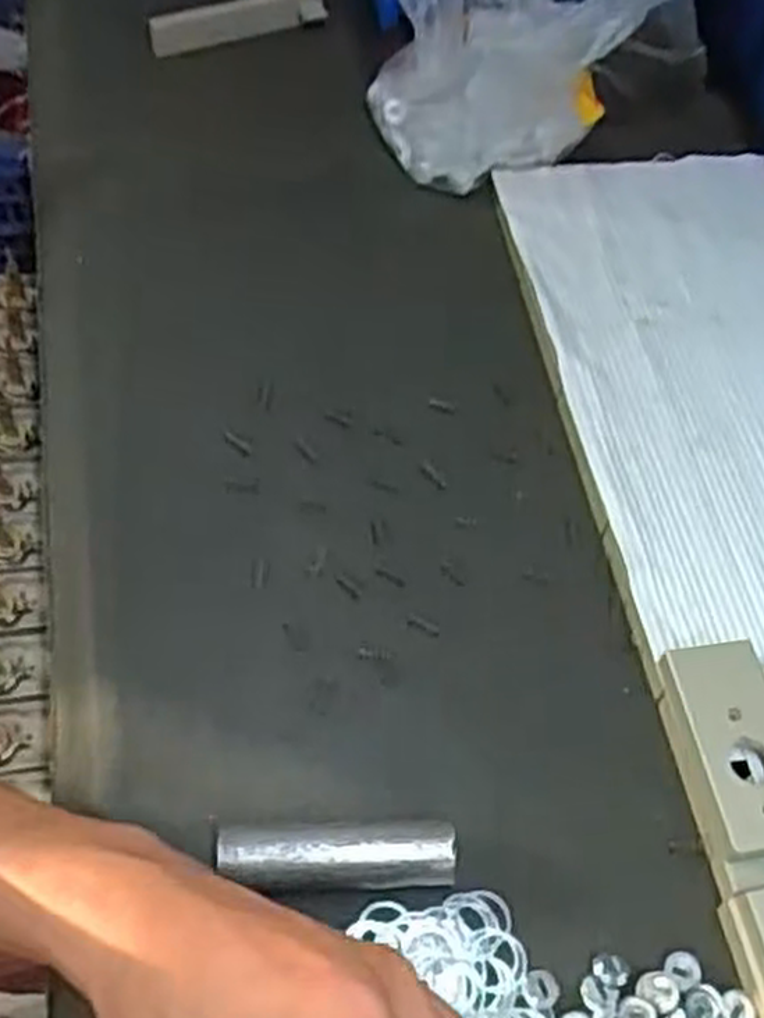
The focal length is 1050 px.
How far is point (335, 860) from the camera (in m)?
0.408
